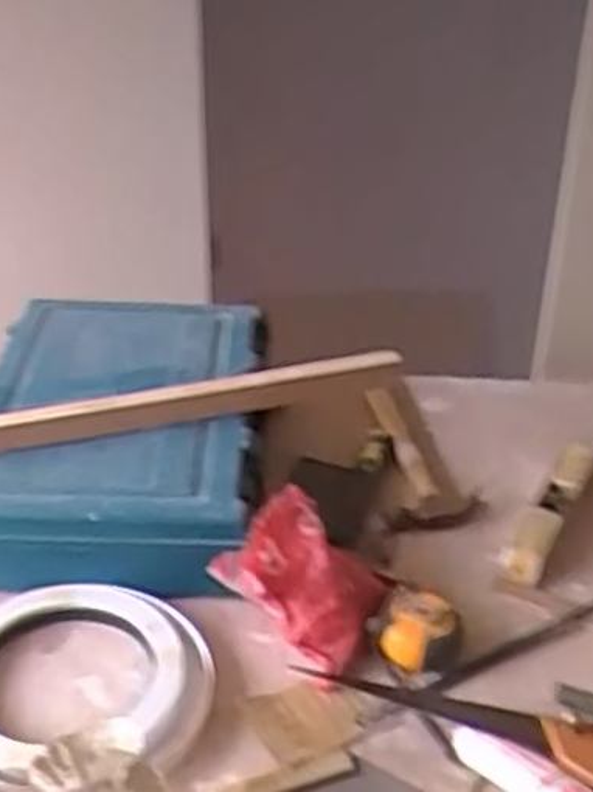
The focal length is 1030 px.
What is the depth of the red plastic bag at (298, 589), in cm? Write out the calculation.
Endpoints: (247, 528), (365, 636)
Real span: about 14.1 cm
Apparent span = sqrt((365 - 247)^2 + (636 - 528)^2) = 160 px
Depth = focal length * real span / apparent span = 1030 * 14.1 / 160 = 90.8 cm
